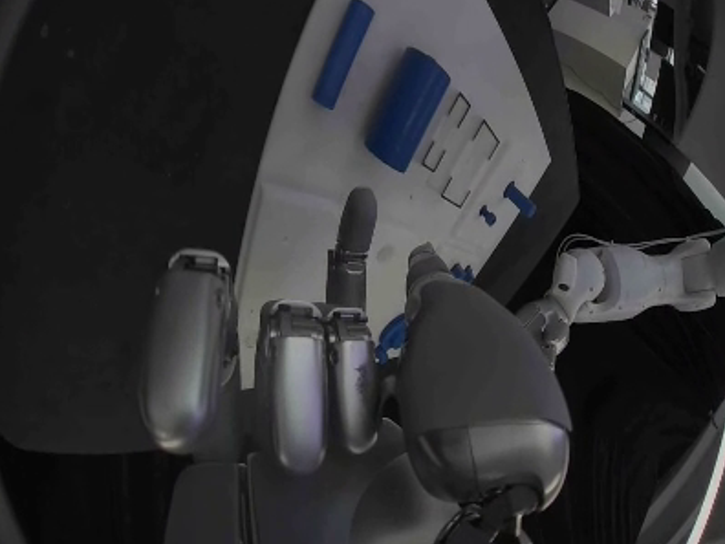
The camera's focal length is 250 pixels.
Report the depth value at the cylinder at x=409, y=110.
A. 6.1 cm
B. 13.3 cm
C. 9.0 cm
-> B
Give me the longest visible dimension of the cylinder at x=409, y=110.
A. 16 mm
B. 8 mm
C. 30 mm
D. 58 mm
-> D
